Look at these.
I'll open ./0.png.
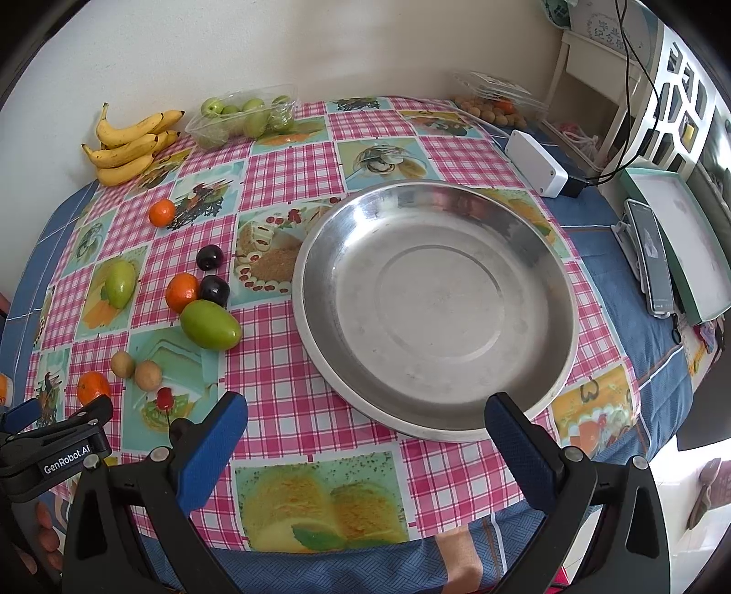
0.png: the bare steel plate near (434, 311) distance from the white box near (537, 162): 11 inches
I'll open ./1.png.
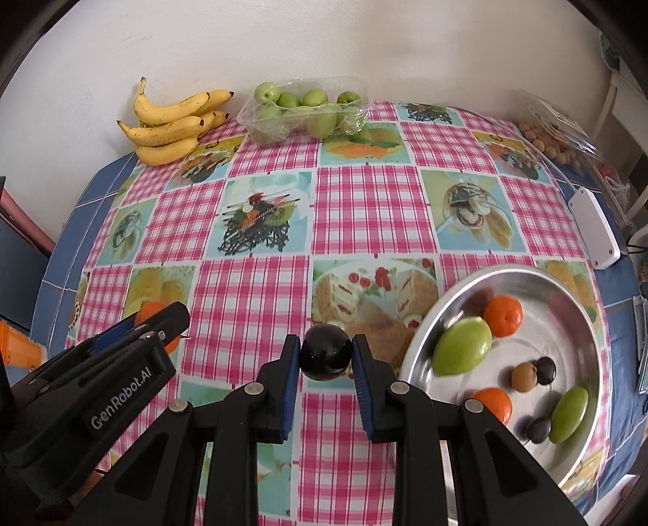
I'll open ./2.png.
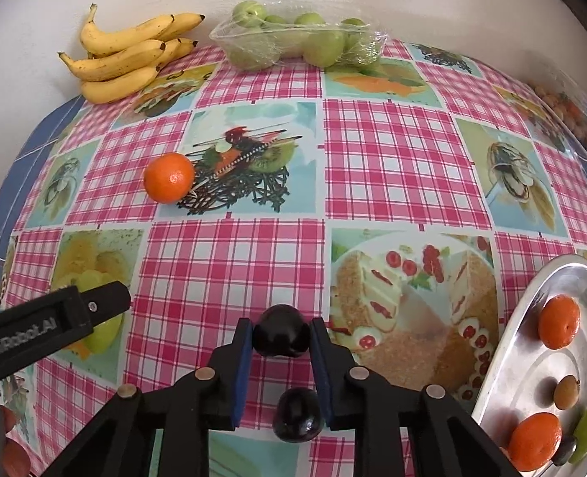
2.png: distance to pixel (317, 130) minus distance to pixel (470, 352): 3 inches
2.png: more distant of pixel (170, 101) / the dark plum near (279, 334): Pixel (170, 101)
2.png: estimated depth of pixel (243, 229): 6 inches
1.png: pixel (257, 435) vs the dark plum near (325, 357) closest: Pixel (257, 435)
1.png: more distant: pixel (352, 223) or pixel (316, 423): Pixel (352, 223)
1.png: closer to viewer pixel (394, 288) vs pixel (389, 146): Pixel (394, 288)
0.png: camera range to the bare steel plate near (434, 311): 9 inches
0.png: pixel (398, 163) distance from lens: 12 inches
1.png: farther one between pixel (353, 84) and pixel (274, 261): Pixel (353, 84)
